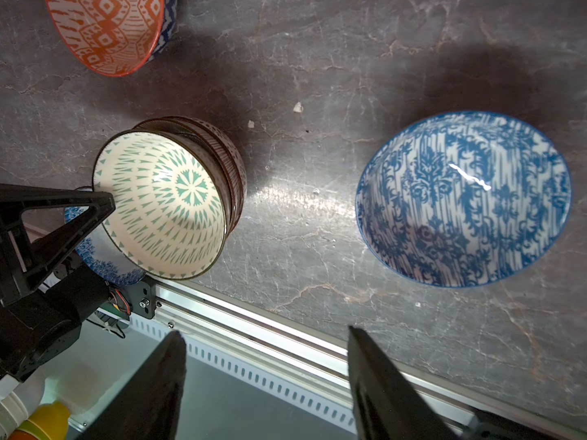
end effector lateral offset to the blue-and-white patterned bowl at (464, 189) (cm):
right by 16
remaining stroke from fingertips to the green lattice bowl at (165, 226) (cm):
15
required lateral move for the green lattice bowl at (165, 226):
left
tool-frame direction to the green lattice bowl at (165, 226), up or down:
down
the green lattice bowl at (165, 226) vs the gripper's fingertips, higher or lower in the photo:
higher
